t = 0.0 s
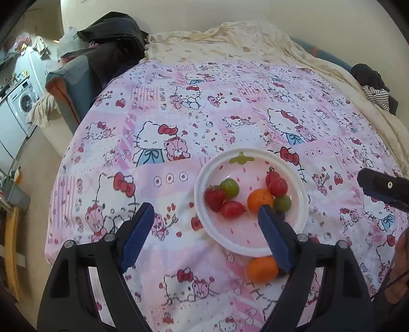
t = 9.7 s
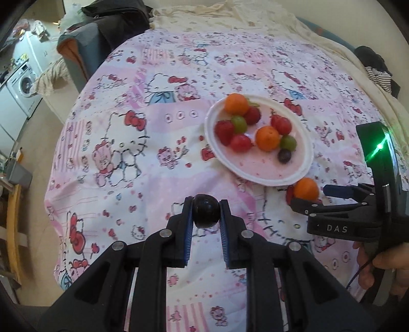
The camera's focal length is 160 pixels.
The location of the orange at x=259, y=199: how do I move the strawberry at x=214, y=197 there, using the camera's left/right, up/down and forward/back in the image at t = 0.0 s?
6.9 cm to the right, then 0.4 cm down, then 0.5 cm back
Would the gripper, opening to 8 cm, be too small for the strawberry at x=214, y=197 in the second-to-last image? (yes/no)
No
